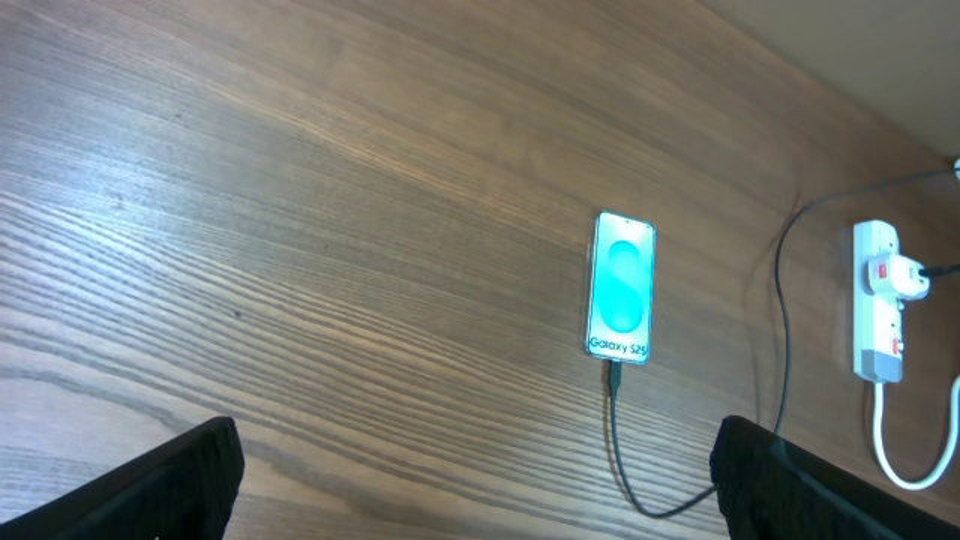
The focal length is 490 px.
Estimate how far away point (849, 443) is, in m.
0.568
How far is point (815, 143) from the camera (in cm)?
64.3
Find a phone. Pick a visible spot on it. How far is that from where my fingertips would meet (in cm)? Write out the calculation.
Where the fingertips would meet: at (476, 443), depth ≈ 9.5 cm
Phone: at (624, 234), depth ≈ 49.4 cm
Ahead = object depth - fingertip depth = 49.4 - 9.5 = 39.9 cm
Right of the fingertips ≈ 14.7 cm
Down from the fingertips ≈ -7.1 cm
Total distance = √(ahead² + right² + down²) = √(39.9² + 14.7² + (-7.1)²) = 43.1 cm
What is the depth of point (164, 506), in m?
0.073
